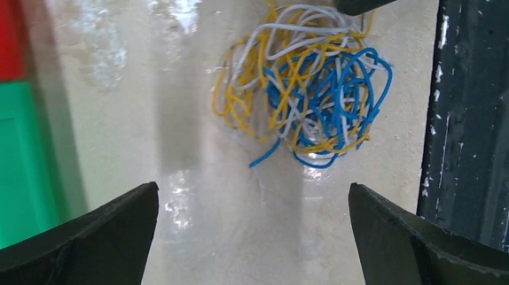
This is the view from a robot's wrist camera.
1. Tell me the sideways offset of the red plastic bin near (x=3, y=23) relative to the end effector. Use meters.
left by 0.107
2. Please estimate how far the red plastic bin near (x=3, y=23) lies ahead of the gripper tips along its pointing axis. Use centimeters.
5.4
